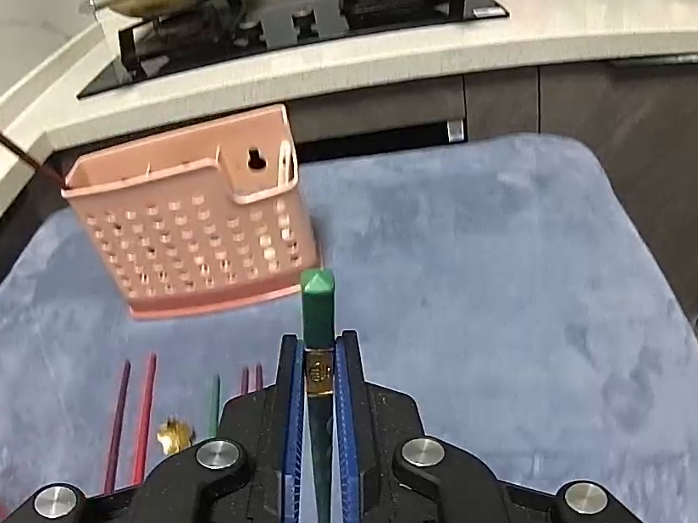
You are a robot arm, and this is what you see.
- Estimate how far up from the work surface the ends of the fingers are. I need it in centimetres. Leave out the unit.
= 21.0
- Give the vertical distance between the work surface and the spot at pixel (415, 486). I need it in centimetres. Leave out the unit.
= 24.2
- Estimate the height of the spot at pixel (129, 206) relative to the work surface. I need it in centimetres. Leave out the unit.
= 12.3
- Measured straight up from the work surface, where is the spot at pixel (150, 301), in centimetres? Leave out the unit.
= 1.9
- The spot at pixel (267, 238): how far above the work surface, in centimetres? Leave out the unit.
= 6.1
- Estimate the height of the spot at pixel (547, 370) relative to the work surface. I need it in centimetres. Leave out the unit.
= 0.0
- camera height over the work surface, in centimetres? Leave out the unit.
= 31.7
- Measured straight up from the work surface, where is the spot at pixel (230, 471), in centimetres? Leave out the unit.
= 24.9
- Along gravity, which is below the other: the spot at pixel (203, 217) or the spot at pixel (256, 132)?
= spot at pixel (203, 217)
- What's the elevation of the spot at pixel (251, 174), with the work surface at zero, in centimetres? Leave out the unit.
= 9.0
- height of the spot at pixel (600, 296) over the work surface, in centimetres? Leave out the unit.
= 0.0
